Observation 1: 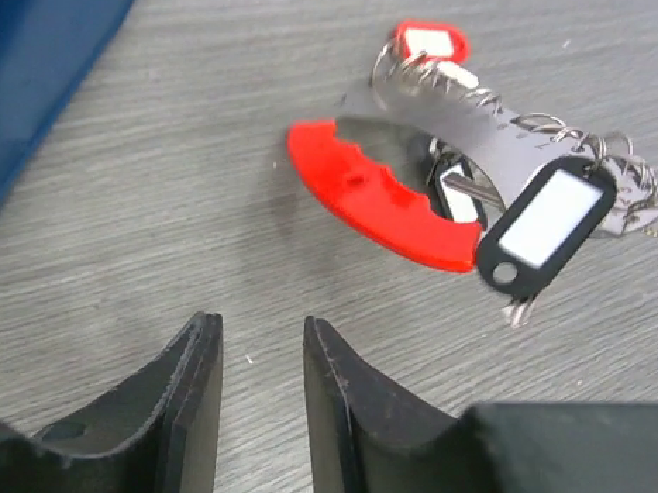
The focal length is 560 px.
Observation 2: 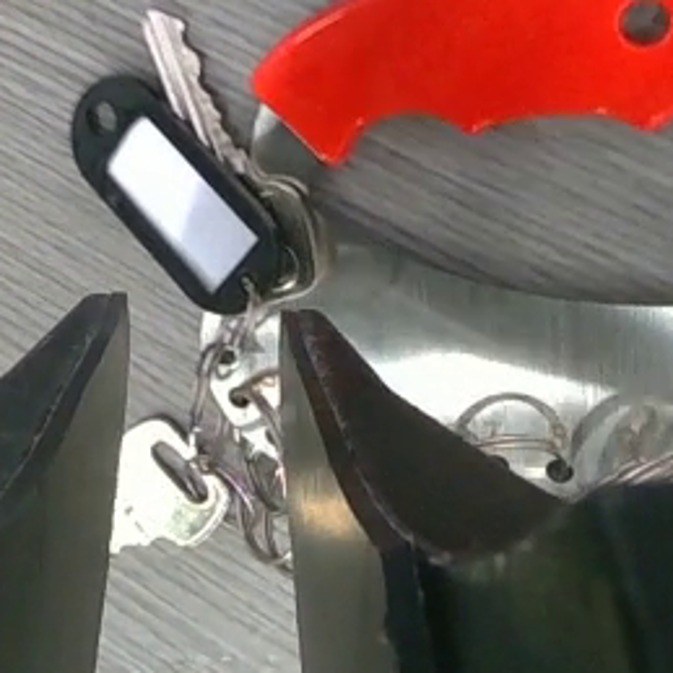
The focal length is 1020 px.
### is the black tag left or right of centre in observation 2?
left

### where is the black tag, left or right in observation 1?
right

